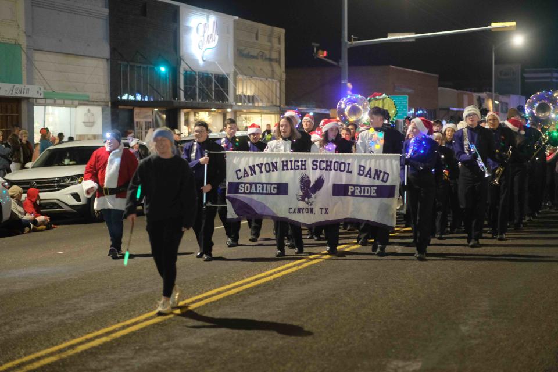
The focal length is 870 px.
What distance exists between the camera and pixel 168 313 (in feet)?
26.6

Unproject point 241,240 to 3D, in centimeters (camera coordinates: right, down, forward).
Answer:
(-61, 89, 1414)

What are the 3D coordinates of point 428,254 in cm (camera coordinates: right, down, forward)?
(209, 96, 1219)

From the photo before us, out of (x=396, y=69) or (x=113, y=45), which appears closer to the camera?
(x=113, y=45)

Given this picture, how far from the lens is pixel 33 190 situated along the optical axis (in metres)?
17.3

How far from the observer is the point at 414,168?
1174cm

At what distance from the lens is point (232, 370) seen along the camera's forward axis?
20.3 ft

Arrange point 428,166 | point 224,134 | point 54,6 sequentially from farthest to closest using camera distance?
point 54,6 → point 224,134 → point 428,166

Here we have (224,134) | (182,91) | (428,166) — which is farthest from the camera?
(182,91)

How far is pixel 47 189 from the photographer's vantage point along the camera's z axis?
59.8 feet

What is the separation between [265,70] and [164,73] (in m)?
10.4

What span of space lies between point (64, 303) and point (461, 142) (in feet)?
23.5

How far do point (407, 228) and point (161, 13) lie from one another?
2500cm

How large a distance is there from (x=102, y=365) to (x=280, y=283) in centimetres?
354

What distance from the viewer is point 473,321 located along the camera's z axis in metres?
7.75

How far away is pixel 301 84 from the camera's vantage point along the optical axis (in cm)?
6506

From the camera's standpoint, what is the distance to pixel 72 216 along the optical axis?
19.8 metres

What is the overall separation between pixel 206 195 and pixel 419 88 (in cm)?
5943

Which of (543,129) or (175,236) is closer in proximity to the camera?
(175,236)

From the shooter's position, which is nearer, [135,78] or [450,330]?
[450,330]

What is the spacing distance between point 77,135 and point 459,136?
72.9 feet

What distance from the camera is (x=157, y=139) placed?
8219 millimetres

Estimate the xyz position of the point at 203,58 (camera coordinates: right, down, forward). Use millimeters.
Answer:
(-3609, -6070, 41281)
